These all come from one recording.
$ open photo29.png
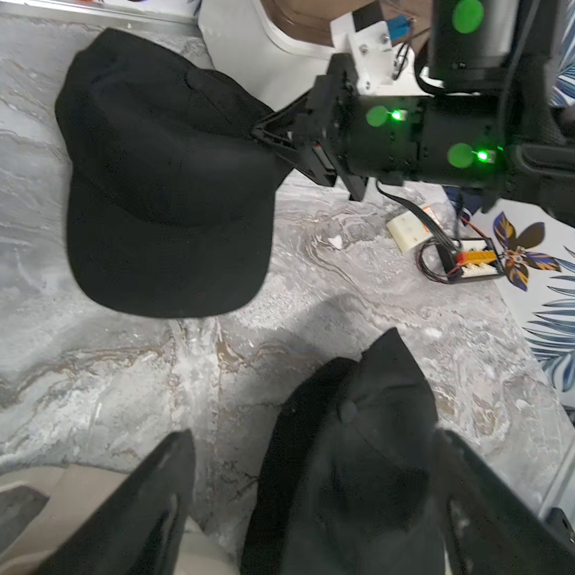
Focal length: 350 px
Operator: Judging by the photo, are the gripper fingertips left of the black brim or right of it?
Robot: Right.
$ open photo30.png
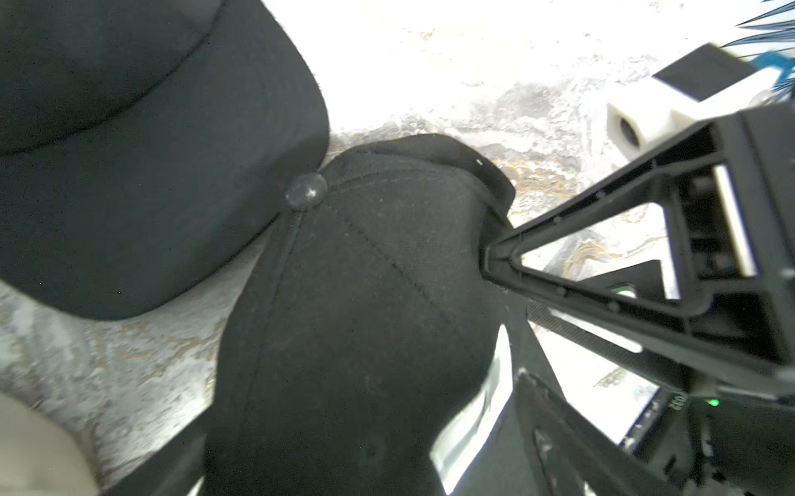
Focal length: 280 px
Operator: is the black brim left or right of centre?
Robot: Left.
